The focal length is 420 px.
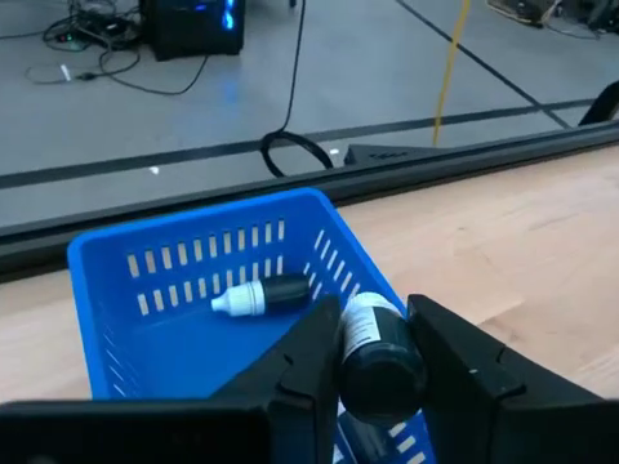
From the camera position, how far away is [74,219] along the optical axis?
0.745 feet

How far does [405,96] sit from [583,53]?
2021 mm

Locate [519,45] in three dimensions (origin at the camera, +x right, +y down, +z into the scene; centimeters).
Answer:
(157.4, -139.8, 304.1)

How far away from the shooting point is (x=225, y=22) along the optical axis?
209.3 cm

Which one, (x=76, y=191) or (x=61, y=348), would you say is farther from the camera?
(x=76, y=191)

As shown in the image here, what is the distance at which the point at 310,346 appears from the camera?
76 mm

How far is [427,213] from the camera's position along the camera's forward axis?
0.30 m

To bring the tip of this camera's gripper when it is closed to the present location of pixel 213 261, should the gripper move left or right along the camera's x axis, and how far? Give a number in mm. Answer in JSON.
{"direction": "left", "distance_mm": 62}

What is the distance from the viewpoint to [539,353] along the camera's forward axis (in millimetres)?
232

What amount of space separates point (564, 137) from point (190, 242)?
35.9 centimetres

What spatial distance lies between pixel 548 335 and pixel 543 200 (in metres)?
0.14

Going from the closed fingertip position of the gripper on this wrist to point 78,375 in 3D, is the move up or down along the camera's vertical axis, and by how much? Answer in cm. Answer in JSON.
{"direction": "down", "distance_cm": 4.3}

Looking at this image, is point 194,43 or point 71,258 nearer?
point 71,258

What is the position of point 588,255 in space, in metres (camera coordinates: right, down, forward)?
(0.207, 0.018, 0.296)

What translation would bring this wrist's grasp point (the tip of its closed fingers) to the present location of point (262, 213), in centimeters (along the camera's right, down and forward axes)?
(-3.9, -2.9, 9.3)

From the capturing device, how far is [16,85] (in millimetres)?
1761

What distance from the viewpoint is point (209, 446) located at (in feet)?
0.12

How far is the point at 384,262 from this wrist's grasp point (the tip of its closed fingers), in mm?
156

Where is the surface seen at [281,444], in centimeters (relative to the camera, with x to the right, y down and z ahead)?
(-0.3, 2.0, 4.0)

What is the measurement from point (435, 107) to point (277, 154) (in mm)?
1023

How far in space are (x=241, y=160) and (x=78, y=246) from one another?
1.51 metres

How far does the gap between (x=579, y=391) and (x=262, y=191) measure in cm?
22.2

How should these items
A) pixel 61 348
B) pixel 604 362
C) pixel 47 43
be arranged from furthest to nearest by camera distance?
pixel 47 43 > pixel 604 362 > pixel 61 348

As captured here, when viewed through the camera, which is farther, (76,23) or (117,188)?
(76,23)

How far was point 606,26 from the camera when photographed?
3664mm

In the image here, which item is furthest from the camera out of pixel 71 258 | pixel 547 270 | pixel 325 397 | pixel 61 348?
pixel 547 270

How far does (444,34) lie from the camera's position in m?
2.95
